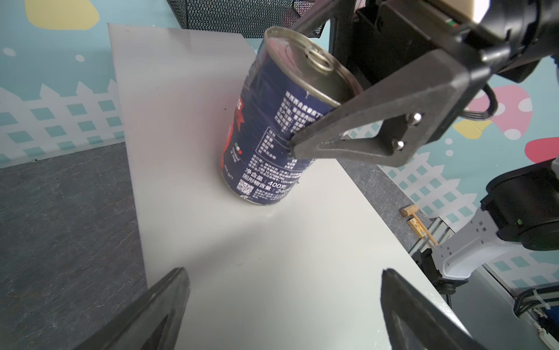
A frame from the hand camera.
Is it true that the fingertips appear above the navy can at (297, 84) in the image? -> no
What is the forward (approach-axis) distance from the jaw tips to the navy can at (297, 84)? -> 47 millimeters
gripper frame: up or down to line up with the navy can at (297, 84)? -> up
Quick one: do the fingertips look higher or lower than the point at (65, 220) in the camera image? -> lower
